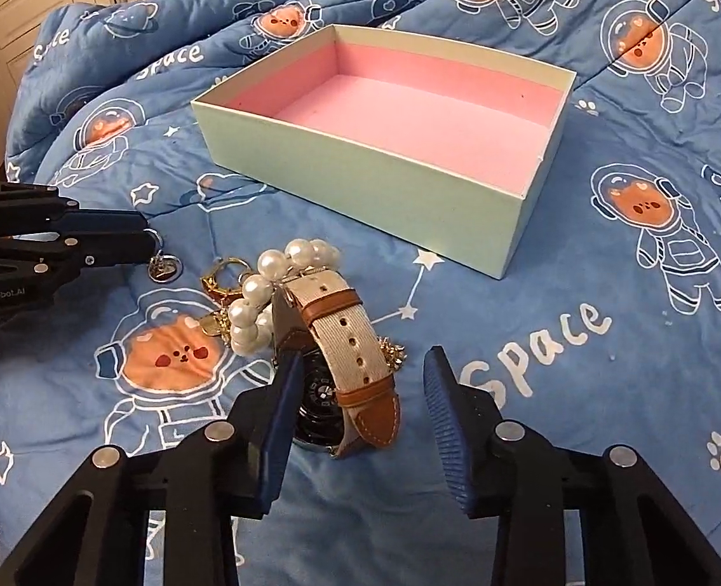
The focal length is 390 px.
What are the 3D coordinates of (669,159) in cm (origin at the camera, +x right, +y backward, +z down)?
(22.8, -20.7, -9.1)

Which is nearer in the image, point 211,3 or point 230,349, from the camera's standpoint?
point 230,349

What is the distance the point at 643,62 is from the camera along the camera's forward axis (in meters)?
0.212

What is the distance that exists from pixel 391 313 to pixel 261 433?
0.313 feet

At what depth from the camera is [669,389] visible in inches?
4.90

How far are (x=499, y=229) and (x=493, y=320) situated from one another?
3.8 cm

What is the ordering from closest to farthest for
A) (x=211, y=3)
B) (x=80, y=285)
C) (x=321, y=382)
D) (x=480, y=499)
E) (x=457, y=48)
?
1. (x=480, y=499)
2. (x=321, y=382)
3. (x=80, y=285)
4. (x=457, y=48)
5. (x=211, y=3)

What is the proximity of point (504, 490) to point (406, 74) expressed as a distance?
0.291 metres

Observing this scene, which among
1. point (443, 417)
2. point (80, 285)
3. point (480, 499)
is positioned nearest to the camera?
point (480, 499)

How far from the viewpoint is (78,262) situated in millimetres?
154

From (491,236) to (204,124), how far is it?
0.592ft

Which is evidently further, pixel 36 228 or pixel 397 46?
pixel 397 46

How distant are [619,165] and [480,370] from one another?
0.180 m

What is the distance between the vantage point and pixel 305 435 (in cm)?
13.2

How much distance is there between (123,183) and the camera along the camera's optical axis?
9.00 inches

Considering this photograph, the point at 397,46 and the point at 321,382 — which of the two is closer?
the point at 321,382

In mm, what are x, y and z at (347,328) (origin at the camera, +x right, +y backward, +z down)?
(-3, -107, 10)

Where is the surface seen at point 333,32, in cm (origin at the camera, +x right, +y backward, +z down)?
(-2.2, -26.9, -21.3)

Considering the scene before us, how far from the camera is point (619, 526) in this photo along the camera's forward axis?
4.9 centimetres

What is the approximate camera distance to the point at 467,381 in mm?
144

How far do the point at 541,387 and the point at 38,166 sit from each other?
48.2 centimetres

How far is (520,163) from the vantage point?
0.217 metres

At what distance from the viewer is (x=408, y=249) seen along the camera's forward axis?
0.601 ft
